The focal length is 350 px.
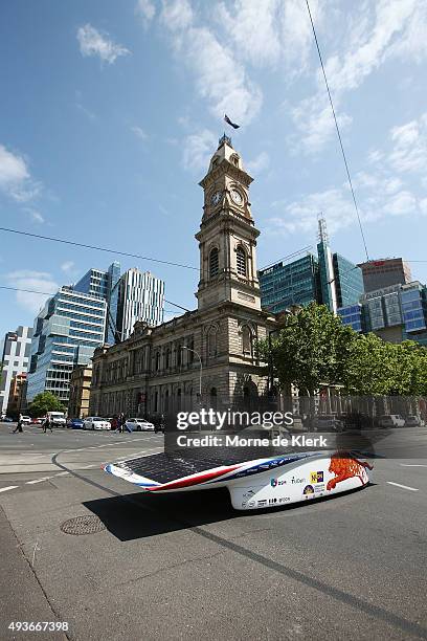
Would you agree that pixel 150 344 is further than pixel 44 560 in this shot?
Yes

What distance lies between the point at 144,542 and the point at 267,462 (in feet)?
6.63

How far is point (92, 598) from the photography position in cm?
310

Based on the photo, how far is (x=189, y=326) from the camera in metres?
49.0

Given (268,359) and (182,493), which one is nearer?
(182,493)

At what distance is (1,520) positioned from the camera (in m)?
5.43

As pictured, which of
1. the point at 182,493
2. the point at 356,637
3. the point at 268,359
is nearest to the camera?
the point at 356,637

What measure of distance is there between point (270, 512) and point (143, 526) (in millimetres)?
2036

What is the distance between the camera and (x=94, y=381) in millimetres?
75562

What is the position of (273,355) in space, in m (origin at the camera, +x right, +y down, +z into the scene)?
(6.39, 3.72, 37.06)

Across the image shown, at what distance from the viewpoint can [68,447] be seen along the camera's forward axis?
17.7m

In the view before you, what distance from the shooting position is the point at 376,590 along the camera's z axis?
10.6ft

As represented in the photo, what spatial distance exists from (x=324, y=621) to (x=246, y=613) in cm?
62

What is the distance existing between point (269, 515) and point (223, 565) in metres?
1.94

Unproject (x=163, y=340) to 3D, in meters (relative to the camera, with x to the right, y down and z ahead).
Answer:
(-7.81, 3.20, 54.78)

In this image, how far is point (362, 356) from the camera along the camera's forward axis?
119 feet

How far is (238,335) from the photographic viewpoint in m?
42.6

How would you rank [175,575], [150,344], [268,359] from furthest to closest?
1. [150,344]
2. [268,359]
3. [175,575]

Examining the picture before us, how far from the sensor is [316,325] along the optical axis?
116ft

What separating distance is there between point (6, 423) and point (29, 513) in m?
66.7

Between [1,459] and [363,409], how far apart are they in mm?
12074

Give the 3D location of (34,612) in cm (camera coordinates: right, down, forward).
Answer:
(-148, 240, 288)

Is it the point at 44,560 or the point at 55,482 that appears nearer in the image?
the point at 44,560
